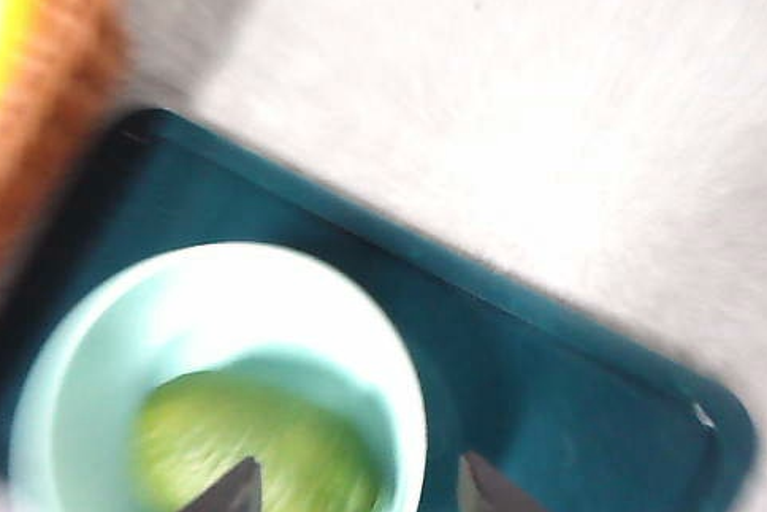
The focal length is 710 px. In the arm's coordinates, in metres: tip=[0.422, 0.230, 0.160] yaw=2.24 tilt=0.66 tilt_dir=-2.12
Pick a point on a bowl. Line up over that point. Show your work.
Bowl: at (265, 311)
Going straight down, the gripper lands at: (450, 484)
Offset right in the image ≈ -0.058 m
Offset up in the image ≈ 0.056 m
Image right, in the arm's axes = (cos(yaw), sin(yaw)) = (cos(2.24), sin(2.24)) = (-0.620, 0.784)
Image up, in the arm's axes = (-sin(yaw), cos(yaw)) = (-0.784, -0.620)
Move = offset right · image right + offset up · image up = -0.058 · (-0.620, 0.784) + 0.056 · (-0.784, -0.620) = (-0.008, -0.080) m
Target = tip + move = (0.422, 0.230) + (-0.008, -0.080) = (0.414, 0.150) m
Distance to move = √((-0.008)² + (-0.080)²) = 0.080 m
Lined up to begin with (within 0.02 m)? 0.080 ≥ 0.02, so no
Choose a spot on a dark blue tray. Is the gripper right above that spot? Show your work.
Dark blue tray: at (634, 446)
Going straight down, the gripper lands at: (450, 484)
Offset right in the image ≈ 0.059 m
Offset up in the image ≈ 0.013 m
Image right, in the arm's axes = (cos(yaw), sin(yaw)) = (cos(2.24), sin(2.24)) = (-0.620, 0.784)
Image up, in the arm's axes = (-sin(yaw), cos(yaw)) = (-0.784, -0.620)
Move = offset right · image right + offset up · image up = 0.059 · (-0.620, 0.784) + 0.013 · (-0.784, -0.620) = (-0.047, 0.038) m
Target = tip + move = (0.422, 0.230) + (-0.047, 0.038) = (0.375, 0.268) m
Distance to move = √((-0.047)² + 0.038²) = 0.060 m
Lined up (within 0.02 m)? 0.060 ≥ 0.02, so no
